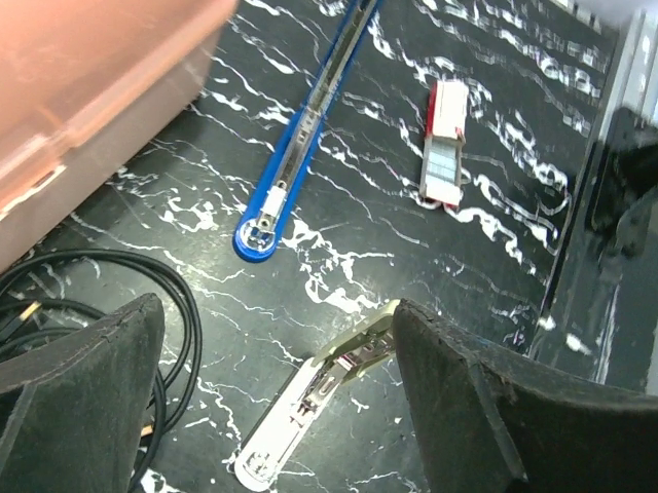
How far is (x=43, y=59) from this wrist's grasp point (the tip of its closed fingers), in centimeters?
16.2

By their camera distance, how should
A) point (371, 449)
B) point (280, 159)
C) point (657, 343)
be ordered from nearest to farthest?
1. point (371, 449)
2. point (280, 159)
3. point (657, 343)

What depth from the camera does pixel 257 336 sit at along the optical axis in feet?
1.135

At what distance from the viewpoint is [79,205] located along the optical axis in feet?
1.083

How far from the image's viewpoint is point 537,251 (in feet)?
1.551

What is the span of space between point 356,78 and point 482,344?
0.411 metres

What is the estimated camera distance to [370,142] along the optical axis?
44.6 centimetres

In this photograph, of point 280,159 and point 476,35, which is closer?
point 280,159

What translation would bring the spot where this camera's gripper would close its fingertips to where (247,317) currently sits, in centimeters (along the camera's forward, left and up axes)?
(20.0, 4.7, -3.8)

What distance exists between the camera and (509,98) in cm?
53.4

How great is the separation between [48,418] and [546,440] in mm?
80

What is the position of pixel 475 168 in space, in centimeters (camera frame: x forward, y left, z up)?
(48.1, -15.1, 8.1)

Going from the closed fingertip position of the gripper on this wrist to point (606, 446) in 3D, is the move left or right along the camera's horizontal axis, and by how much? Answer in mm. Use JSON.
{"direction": "right", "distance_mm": 50}

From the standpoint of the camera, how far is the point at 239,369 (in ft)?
1.094

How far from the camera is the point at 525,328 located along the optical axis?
43.7 cm

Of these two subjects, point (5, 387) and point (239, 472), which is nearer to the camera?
point (5, 387)

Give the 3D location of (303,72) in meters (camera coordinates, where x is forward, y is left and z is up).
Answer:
(0.445, 0.026, 0.174)

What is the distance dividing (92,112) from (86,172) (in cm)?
6.1

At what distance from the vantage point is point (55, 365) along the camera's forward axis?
81mm

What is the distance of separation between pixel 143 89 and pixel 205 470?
260 millimetres

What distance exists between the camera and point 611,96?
59.8 cm

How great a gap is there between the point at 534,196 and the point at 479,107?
11.5 cm

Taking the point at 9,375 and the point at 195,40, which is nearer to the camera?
the point at 9,375

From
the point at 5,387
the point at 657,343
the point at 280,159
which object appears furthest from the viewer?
the point at 657,343

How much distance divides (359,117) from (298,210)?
12.6 centimetres

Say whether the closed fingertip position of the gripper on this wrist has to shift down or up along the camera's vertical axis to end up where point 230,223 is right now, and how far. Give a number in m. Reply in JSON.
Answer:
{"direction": "up", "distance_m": 0.039}

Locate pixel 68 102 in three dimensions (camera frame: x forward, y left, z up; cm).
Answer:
(22.2, 13.8, 7.7)
